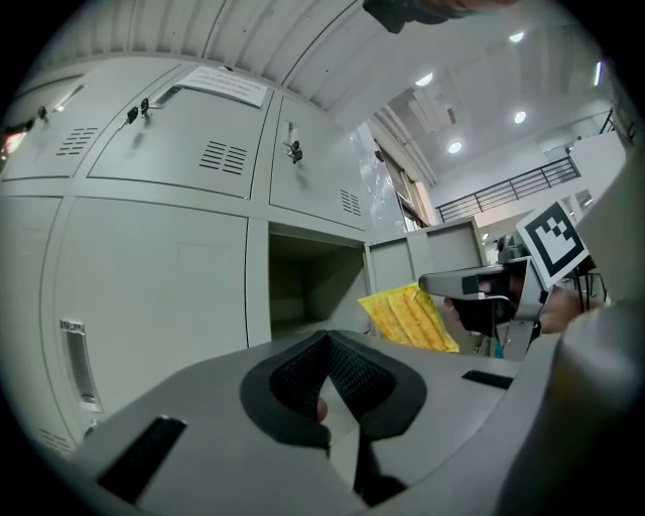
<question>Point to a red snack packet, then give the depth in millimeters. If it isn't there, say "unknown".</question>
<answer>unknown</answer>
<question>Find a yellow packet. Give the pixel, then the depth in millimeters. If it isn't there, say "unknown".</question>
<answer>(409, 318), 189mm</answer>
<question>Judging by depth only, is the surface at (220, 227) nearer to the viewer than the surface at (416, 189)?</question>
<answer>yes</answer>
